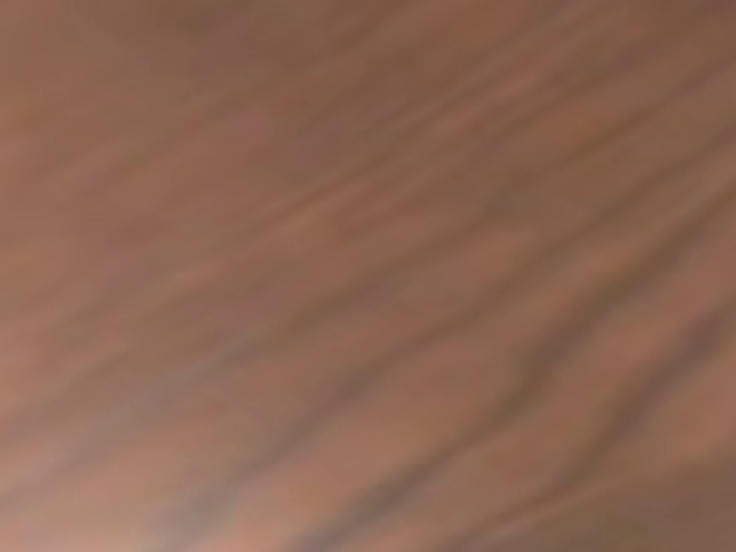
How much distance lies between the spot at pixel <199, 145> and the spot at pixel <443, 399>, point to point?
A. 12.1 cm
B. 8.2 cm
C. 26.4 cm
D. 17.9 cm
B
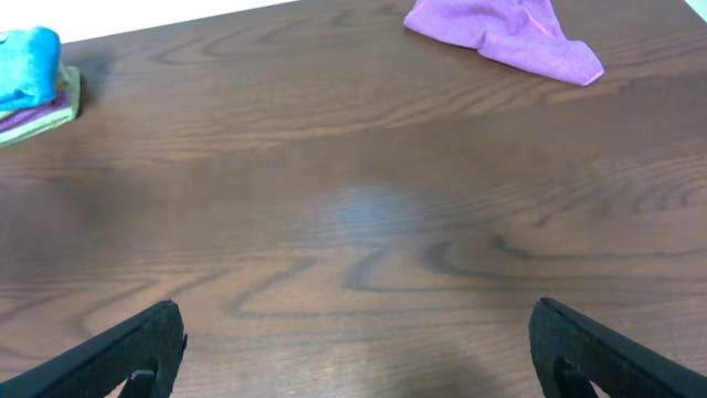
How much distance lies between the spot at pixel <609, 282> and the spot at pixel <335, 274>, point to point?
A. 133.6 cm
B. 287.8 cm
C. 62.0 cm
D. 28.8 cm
D
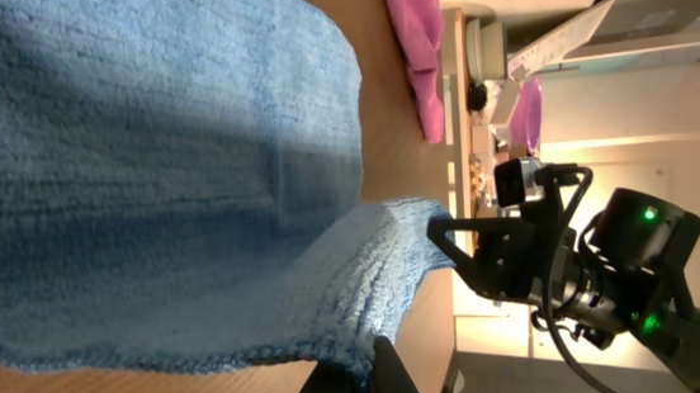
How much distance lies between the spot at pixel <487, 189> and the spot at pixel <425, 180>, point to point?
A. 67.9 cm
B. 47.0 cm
A
